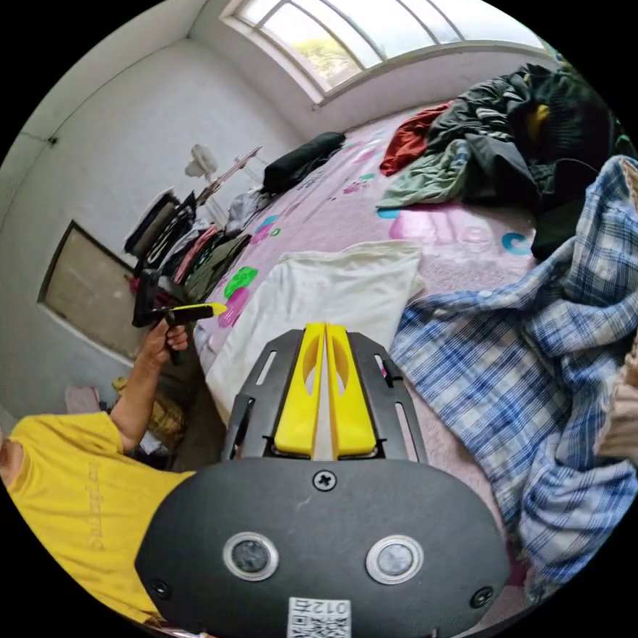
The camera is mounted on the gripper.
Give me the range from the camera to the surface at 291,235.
654 millimetres
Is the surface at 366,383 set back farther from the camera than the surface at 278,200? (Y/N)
N
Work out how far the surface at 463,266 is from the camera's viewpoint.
249 millimetres
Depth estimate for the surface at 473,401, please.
164 millimetres
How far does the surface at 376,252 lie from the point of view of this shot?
355 millimetres
